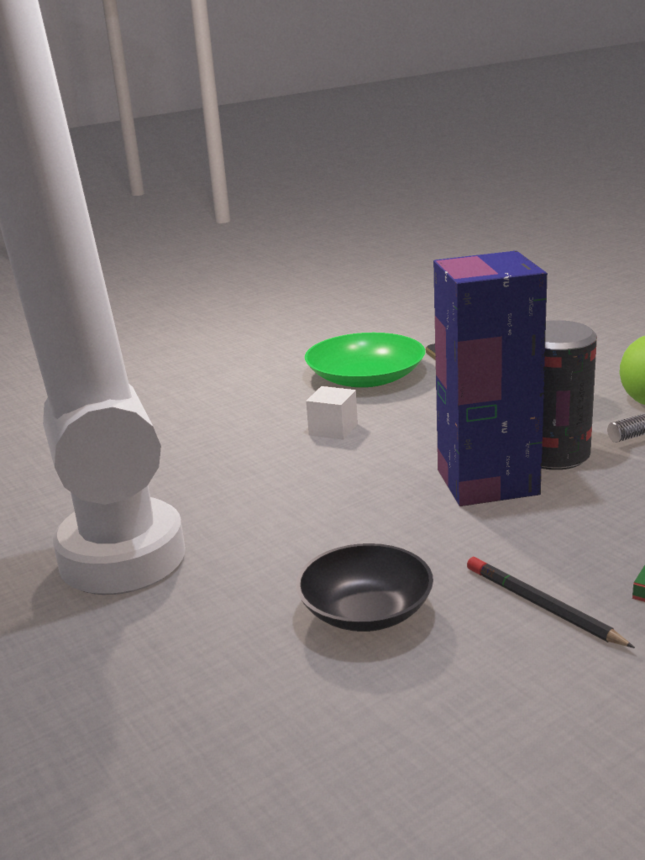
At what distance from the camera does the box at <490, 375> appear? (in mm)

791

Report the depth value at the bowl at <364, 359>. (in mm)

1150

Distance of the point at <280, 688> from camera < 300 millimetres? Reply YES or NO.

NO

Depth to the point at <629, 217>, please. (in mm)

1682

What depth does the camera see the cube at <332, 412> at? (in mm)

964

What's the spatial distance between the can at <568, 394> and the box at <490, 375>? (in mm)

98

